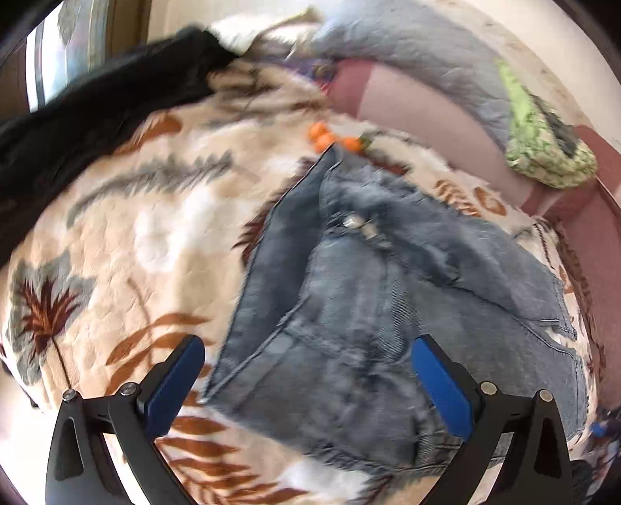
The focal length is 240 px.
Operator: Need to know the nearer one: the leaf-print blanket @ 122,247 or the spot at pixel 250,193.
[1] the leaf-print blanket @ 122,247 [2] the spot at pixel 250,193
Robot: [1] the leaf-print blanket @ 122,247
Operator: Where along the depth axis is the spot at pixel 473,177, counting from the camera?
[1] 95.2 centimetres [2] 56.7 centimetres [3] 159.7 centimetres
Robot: [2] 56.7 centimetres
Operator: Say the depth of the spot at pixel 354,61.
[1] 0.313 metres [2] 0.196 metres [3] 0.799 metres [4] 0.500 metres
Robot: [4] 0.500 metres
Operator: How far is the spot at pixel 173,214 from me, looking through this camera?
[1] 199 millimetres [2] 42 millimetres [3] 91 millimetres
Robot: [1] 199 millimetres
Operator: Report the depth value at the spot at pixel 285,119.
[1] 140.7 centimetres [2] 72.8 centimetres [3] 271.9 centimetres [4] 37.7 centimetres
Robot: [4] 37.7 centimetres
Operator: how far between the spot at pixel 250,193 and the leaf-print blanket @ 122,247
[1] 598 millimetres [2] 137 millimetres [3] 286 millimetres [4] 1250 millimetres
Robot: [2] 137 millimetres
